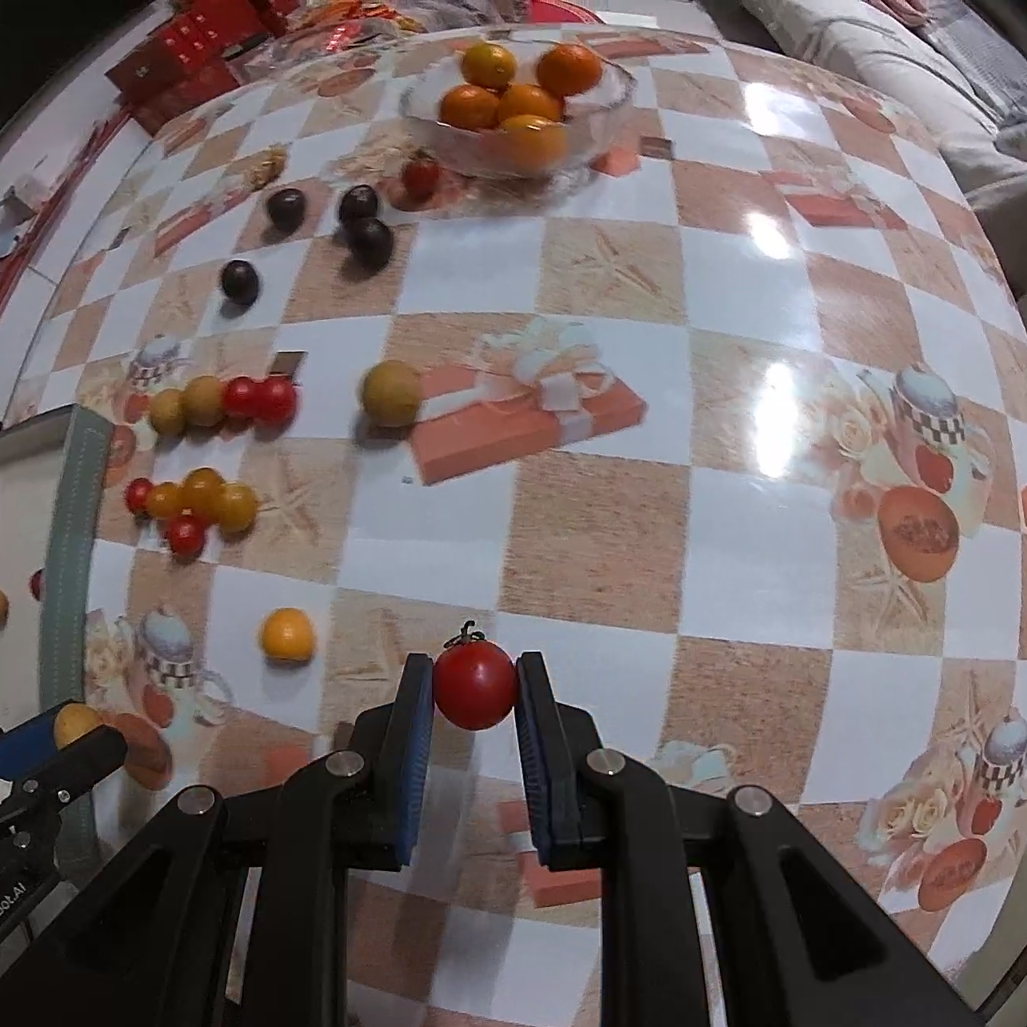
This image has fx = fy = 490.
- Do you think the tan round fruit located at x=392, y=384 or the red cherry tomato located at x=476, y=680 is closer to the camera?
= red cherry tomato
